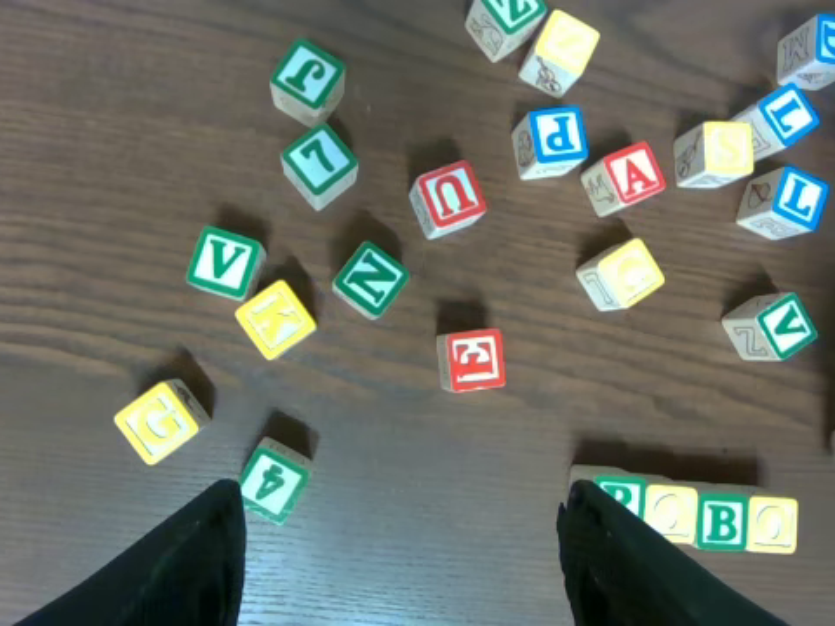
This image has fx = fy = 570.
To reach the yellow-faced wooden cube located at (164, 416), the green block located at (373, 277) would have to move horizontally in the image, toward the left.
from the camera's view, the red-lettered cube located at (447, 199) is, relative to the yellow-faced wooden cube located at (164, 416), on the right.
Compared with the red-lettered cube located at (447, 199), the yellow block located at (277, 322) sits to the left in the photo.
In image terms, the vertical direction the red-lettered cube located at (447, 199) must move to reach the yellow block located at (277, 322) is down.
The yellow-faced wooden cube located at (164, 416) is the target; the vertical direction the red-lettered cube located at (447, 199) needs to travel in the image is down.
